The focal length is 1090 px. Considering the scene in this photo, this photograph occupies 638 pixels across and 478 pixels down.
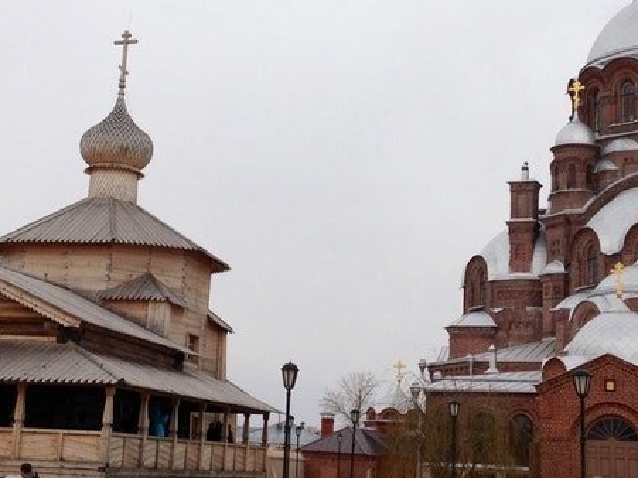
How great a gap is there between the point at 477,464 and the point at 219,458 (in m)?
10.6

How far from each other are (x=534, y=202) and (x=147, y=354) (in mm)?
23972

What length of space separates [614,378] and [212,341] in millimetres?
12520

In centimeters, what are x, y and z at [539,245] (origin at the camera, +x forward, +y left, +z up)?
(4830, -971, -26)

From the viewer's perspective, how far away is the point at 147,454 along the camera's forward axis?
2528cm

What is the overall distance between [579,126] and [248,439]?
22396 mm

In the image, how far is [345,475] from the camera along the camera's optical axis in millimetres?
52192

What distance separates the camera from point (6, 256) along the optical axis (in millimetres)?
32710

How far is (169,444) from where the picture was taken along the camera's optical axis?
26.5 metres

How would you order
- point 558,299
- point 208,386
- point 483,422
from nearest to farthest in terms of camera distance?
point 208,386 < point 483,422 < point 558,299

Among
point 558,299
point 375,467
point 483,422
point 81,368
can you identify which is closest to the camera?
point 81,368

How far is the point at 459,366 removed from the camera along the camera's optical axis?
46869mm

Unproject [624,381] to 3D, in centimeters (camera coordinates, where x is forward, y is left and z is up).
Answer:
(3280, -907, -420)

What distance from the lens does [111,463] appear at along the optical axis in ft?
77.0

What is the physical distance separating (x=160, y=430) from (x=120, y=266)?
6.28 meters

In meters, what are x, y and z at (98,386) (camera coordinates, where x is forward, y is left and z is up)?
(24.64, 4.93, -3.29)

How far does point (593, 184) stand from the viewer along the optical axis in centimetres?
4729

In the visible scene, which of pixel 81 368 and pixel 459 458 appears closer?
pixel 81 368

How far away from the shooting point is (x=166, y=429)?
3203 centimetres

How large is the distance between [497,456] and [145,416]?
15443 millimetres

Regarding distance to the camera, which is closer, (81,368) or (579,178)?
(81,368)

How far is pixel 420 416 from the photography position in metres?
38.0
